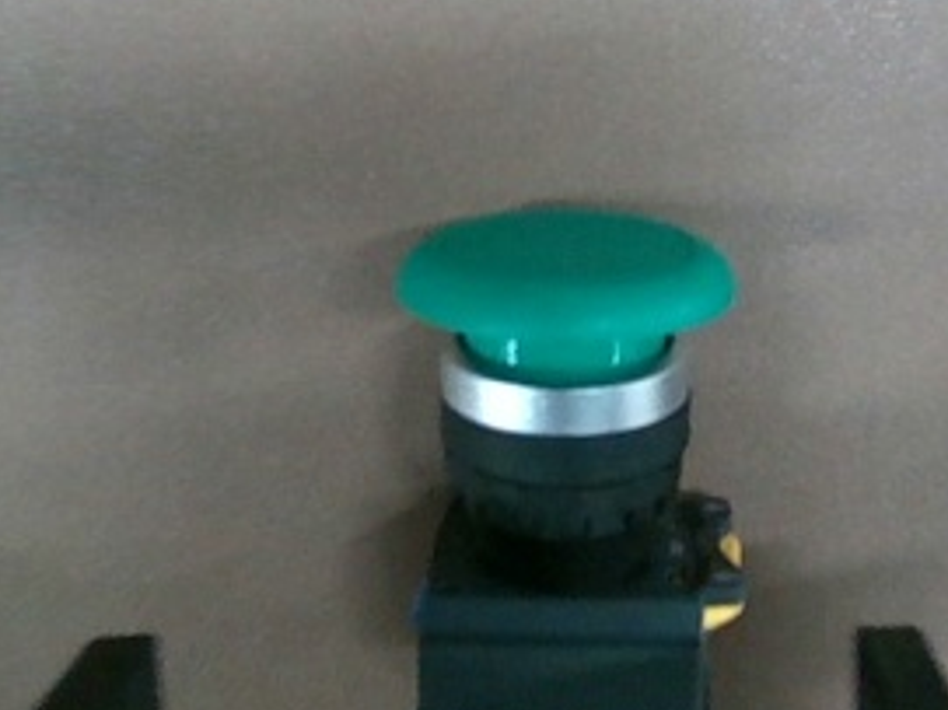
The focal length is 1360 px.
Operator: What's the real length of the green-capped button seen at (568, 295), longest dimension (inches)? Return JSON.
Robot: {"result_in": 1.4}
